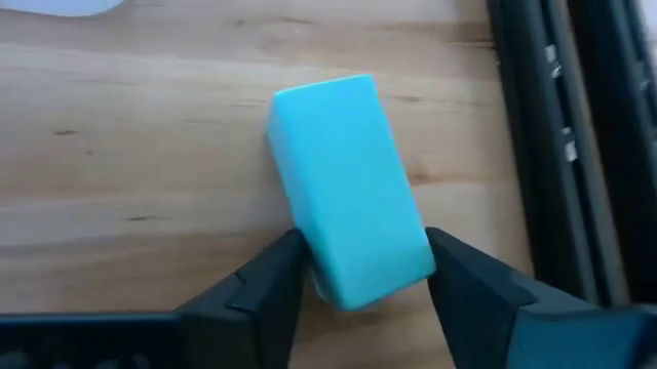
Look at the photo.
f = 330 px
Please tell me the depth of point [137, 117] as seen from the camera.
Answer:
Approx. 10.8 centimeters
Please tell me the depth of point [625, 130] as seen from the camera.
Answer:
Approx. 14.1 centimeters
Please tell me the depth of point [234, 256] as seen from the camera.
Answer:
Approx. 11.0 centimeters
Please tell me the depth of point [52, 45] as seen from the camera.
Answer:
Approx. 10.4 centimeters
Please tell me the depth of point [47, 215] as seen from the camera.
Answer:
Approx. 9.6 centimeters
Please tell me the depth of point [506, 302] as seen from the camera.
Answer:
Approx. 6.3 centimeters
